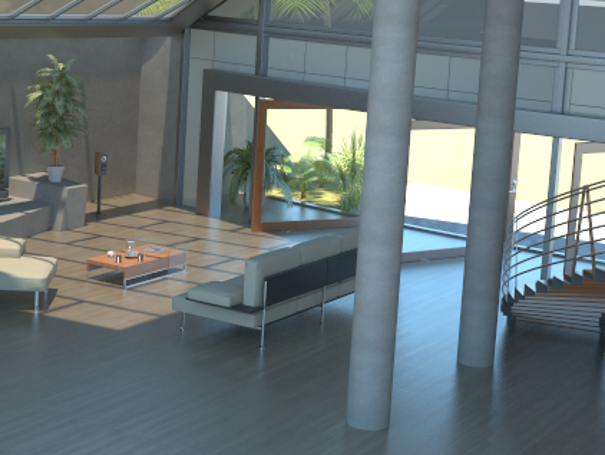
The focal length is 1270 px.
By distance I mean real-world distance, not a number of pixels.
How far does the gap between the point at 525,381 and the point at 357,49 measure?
6.81m

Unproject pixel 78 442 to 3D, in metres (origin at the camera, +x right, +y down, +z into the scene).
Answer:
(-1.79, 1.72, 10.36)

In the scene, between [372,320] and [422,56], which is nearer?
[372,320]

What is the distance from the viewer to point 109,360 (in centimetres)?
1248

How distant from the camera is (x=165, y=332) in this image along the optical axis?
13551mm

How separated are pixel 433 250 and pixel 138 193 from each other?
19.3ft

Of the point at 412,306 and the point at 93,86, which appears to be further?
the point at 93,86

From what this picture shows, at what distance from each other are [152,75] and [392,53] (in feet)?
36.0

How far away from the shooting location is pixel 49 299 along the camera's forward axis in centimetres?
1457

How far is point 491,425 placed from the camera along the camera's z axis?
37.1 feet

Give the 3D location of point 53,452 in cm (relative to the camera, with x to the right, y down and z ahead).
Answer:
(-194, 175, 1013)

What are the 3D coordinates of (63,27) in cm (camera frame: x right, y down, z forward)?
(-330, -276, 1756)

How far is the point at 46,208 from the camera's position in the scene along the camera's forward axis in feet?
59.2

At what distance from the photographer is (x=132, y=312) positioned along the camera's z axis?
14.2 metres

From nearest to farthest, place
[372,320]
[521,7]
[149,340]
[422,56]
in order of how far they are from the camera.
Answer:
[372,320]
[521,7]
[149,340]
[422,56]

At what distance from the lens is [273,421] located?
11.1m

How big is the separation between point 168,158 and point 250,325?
26.5ft

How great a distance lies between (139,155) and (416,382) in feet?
32.8

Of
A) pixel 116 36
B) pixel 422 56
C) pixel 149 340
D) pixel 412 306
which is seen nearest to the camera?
pixel 149 340

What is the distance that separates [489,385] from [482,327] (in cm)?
70

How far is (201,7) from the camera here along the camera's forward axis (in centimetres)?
1917

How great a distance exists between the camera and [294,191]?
62.8ft

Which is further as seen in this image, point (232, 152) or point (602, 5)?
point (232, 152)
